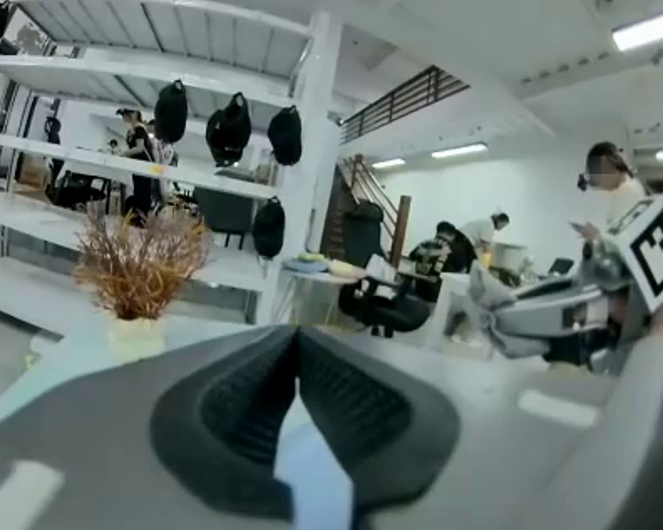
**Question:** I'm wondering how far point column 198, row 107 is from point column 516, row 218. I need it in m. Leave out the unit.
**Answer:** 4.474

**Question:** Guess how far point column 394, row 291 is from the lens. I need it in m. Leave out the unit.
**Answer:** 1.966

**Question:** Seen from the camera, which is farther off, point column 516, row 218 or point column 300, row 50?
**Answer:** point column 516, row 218

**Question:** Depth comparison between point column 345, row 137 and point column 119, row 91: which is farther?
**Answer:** point column 345, row 137

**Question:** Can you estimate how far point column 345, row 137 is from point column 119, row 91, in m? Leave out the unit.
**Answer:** 6.401

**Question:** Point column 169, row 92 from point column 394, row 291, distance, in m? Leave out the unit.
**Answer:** 1.885

